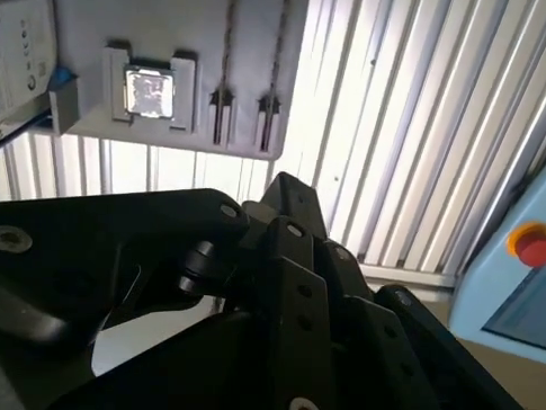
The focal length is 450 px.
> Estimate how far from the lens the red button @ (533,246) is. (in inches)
13.9 in
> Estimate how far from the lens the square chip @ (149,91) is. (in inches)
12.7 in
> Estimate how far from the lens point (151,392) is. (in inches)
2.5 in
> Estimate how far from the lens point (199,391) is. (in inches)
2.7 in
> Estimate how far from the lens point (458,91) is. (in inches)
13.4 in
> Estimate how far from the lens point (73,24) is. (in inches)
12.2 in
